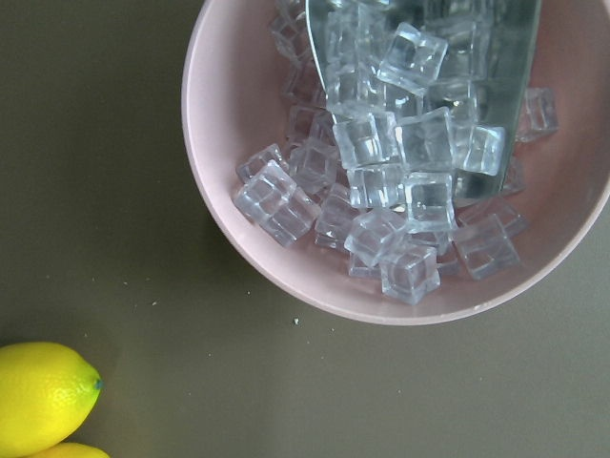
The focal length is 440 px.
(1) Depth comparison between the surface at <397, 430> and the surface at <250, 211>: which is farther?
Solution: the surface at <397, 430>
(2) What depth would a depth sensor at the camera report for the surface at <111, 54>?
Solution: 29.9 centimetres
(3) I want to know how far the pink ice bowl at <229, 191> is from the camera.
Solution: 22.8 centimetres
(4) Work out which of the surface at <284, 40> and the surface at <4, 33> is closer to the camera.
Solution: the surface at <284, 40>
(5) Which one's further back, the surface at <261, 256> or the surface at <308, 322>?
Solution: the surface at <308, 322>
